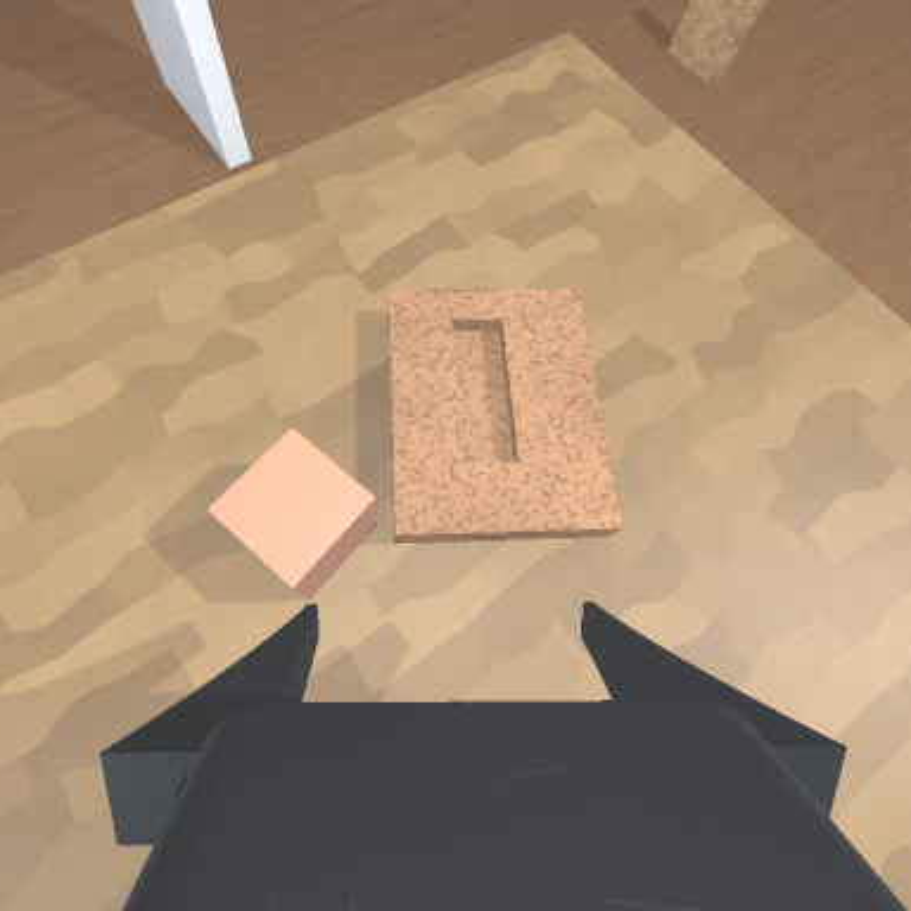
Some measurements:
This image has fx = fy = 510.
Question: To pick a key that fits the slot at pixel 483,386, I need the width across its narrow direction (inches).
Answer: 0.9 inches

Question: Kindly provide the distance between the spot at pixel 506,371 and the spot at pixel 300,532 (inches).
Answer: 4.4 inches

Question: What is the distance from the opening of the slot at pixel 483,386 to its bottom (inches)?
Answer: 0.3 inches

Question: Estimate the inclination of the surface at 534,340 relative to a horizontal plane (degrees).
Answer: 0 deg

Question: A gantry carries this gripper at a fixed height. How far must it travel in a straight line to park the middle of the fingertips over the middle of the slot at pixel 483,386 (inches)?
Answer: 3.8 inches

